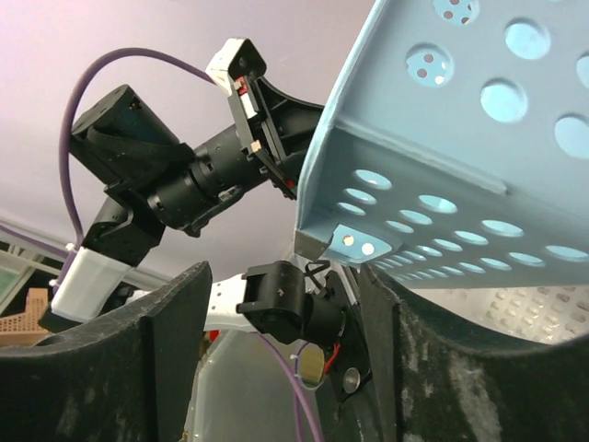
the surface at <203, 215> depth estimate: 32 centimetres
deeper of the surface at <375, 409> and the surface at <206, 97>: the surface at <206, 97>
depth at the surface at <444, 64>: 7 centimetres
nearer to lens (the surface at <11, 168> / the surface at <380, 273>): the surface at <380, 273>
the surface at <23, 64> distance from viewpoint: 55 centimetres
